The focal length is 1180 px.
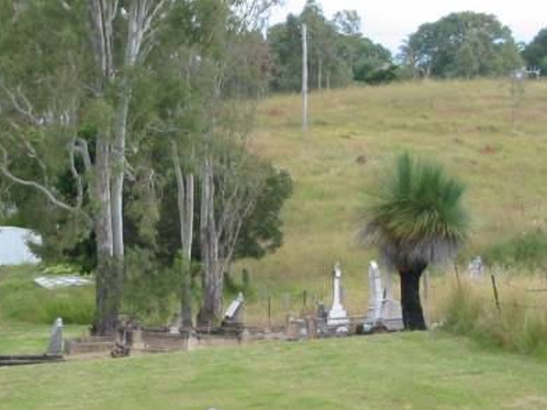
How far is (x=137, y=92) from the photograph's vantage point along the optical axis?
28.2 m

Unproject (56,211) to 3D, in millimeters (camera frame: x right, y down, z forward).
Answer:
(-6386, 204, 34514)

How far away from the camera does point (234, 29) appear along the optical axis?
1456 inches

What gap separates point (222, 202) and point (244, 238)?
593cm

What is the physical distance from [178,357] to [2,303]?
98.3 ft

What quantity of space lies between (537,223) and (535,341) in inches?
1686

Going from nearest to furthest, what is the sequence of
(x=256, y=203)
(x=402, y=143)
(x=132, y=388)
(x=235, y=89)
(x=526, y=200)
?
(x=132, y=388), (x=235, y=89), (x=256, y=203), (x=526, y=200), (x=402, y=143)

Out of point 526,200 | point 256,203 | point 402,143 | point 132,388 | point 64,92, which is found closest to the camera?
point 132,388

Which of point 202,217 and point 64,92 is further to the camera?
point 202,217

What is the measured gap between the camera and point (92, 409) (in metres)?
14.3

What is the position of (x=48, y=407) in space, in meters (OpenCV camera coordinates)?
(-2.84, 2.56, 14.73)

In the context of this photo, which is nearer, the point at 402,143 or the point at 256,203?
the point at 256,203

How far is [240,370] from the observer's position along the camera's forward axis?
56.1 feet

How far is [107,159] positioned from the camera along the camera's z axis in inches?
1116

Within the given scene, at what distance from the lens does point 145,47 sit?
2980 centimetres

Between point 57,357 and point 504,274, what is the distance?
8624mm

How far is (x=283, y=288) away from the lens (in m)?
47.5

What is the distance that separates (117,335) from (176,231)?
809 inches

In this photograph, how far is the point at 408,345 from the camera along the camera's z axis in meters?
18.8

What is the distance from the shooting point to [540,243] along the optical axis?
50856 mm

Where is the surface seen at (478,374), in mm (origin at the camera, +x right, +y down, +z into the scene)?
(2608, 2165, 15028)

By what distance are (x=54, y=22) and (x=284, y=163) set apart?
45709 millimetres
